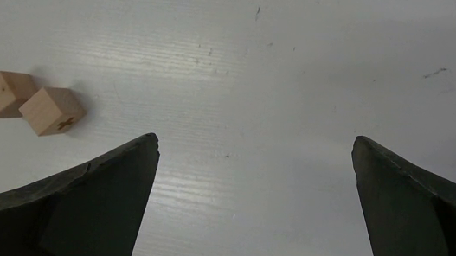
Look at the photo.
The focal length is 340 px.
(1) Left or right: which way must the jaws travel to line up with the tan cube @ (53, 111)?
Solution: left
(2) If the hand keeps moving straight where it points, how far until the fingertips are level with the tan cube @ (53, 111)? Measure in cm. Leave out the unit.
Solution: 8.5
